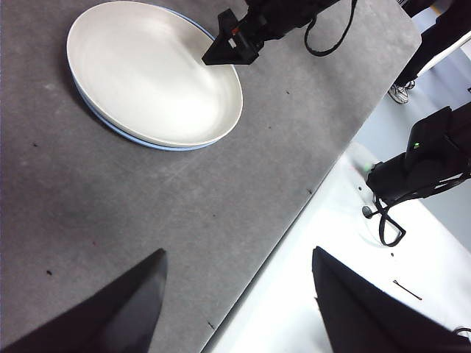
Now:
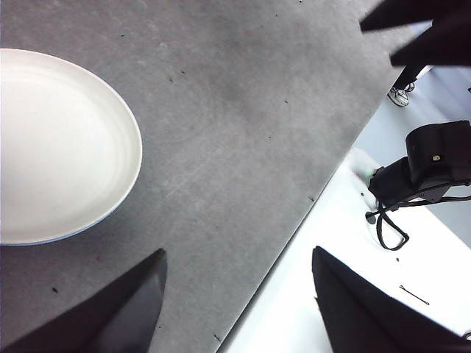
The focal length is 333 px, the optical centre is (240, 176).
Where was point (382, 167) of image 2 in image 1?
[380, 162]
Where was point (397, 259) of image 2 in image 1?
[392, 254]
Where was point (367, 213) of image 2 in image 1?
[364, 208]
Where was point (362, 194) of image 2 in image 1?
[360, 188]
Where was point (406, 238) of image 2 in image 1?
[403, 232]
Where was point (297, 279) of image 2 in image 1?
[293, 270]
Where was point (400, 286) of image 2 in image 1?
[394, 281]
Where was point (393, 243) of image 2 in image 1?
[390, 238]
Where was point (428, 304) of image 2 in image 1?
[421, 299]
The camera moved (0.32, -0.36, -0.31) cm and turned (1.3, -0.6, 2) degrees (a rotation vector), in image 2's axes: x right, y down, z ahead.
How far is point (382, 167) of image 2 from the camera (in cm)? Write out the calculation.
Match in image 1: (380, 162)
Lens distortion: small
Without the rotation = (380, 162) rotated by (-1.3, 0.6, -2) degrees = (384, 165)
Shift in x = 384 − 382 = 2 px, too small to triangulate
Estimated depth ≈ 54.1 cm
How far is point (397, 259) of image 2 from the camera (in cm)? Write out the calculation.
Match in image 1: (392, 254)
Lens distortion: small
Without the rotation = (392, 254) rotated by (-1.3, 0.6, -2) degrees = (400, 257)
Shift in x = 400 − 397 = 3 px, too small to triangulate
Estimated depth ≈ 49.4 cm
